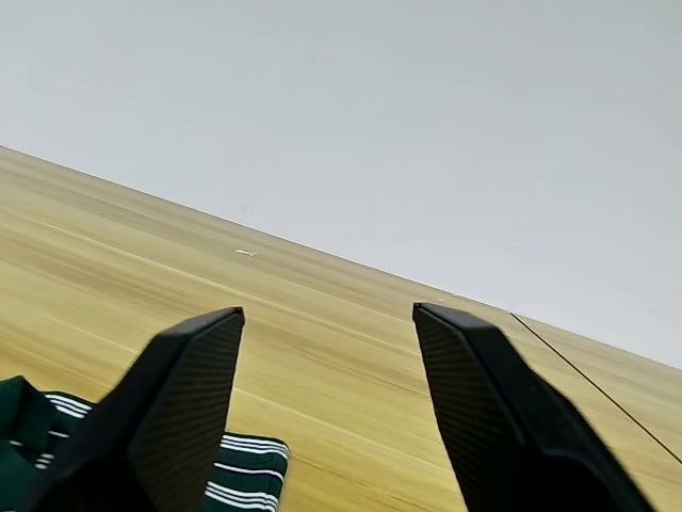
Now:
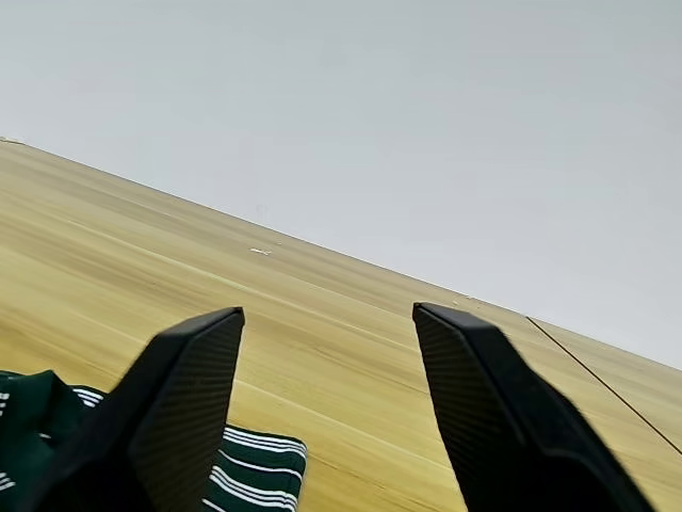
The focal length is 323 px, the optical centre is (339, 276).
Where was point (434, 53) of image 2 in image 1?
[415, 54]
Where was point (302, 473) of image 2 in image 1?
[283, 473]
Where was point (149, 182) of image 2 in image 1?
[131, 184]
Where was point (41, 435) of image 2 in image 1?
[11, 442]
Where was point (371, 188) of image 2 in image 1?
[356, 187]
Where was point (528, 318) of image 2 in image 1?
[513, 315]
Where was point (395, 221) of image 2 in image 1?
[381, 220]
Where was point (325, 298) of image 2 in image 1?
[311, 298]
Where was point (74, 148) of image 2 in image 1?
[52, 150]
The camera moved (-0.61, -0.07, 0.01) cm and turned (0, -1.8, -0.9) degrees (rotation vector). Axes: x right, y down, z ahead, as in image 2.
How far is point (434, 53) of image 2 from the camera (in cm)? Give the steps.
In image 1: (415, 54)
Lens distortion: small
With the camera's turn undone = (415, 54) rotated by (0, 1.8, 0.9) degrees = (429, 54)
Parallax in x = 429 - 434 = -5 px, too small to triangulate
Depth ≈ 49.9 cm
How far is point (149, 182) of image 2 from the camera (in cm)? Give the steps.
In image 1: (131, 184)
Lens distortion: small
With the camera's turn undone = (131, 184) rotated by (0, 1.8, 0.9) degrees = (147, 183)
Parallax in x = 147 - 149 = -2 px, too small to triangulate
Depth ≈ 67.2 cm
